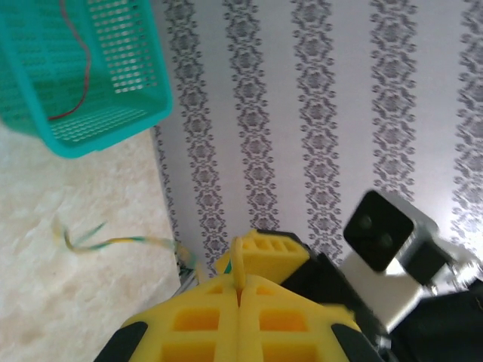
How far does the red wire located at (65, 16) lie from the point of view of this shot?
439 millimetres
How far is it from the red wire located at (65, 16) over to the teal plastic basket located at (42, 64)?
95 millimetres
